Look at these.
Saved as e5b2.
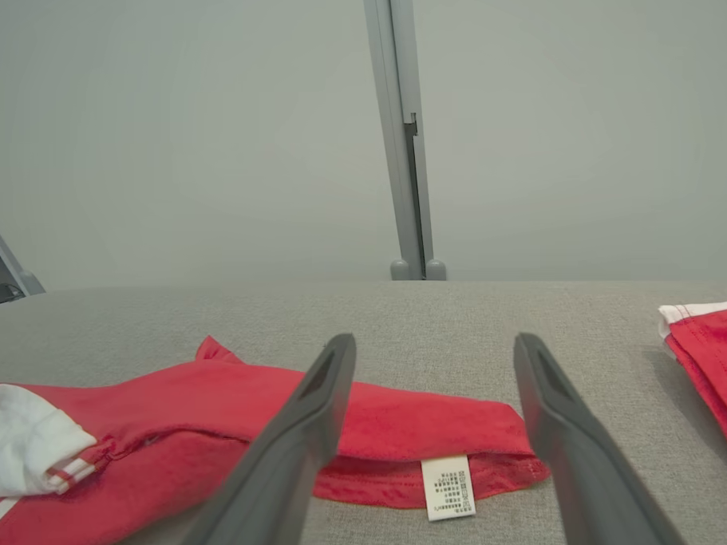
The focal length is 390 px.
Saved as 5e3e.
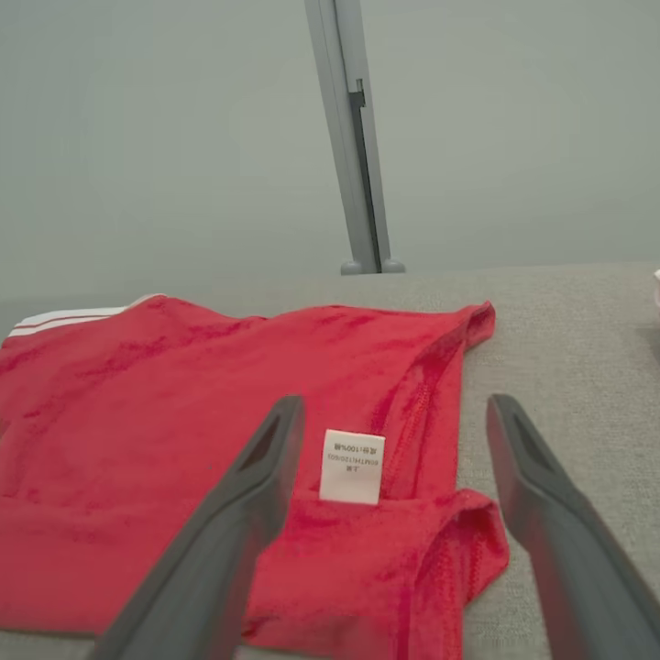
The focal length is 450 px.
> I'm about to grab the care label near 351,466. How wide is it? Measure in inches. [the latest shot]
1.0 inches
